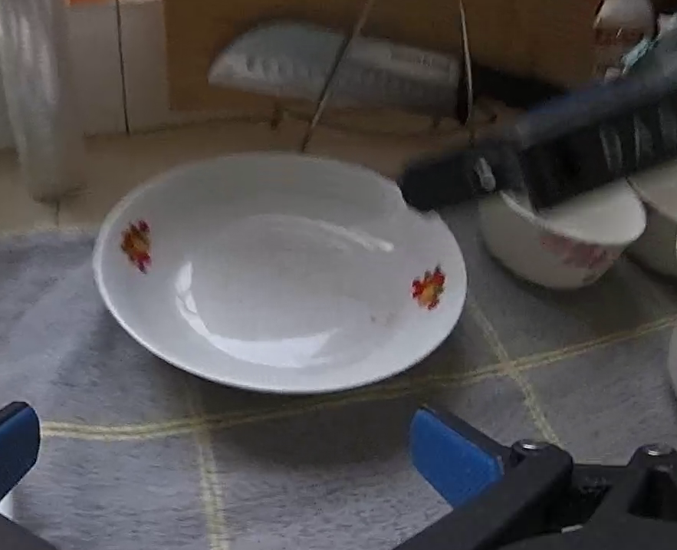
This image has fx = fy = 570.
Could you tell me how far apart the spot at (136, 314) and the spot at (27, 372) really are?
Somewhere around 56 mm.
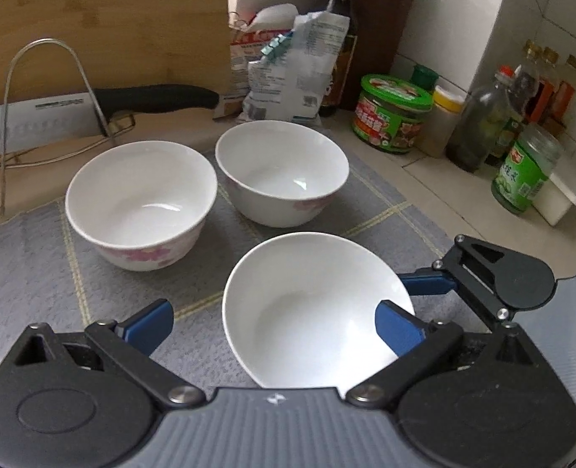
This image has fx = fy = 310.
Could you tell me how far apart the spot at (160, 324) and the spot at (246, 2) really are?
Somewhere around 411 mm.
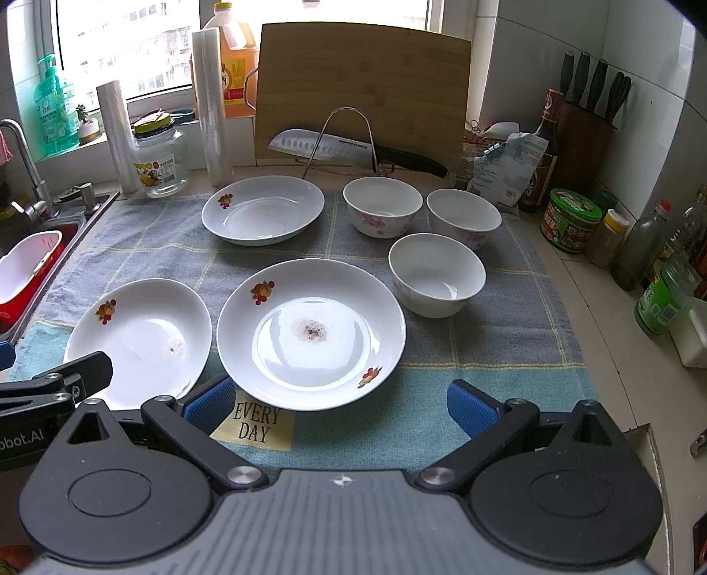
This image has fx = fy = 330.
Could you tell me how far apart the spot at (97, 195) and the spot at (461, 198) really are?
Somewhere around 722 mm.
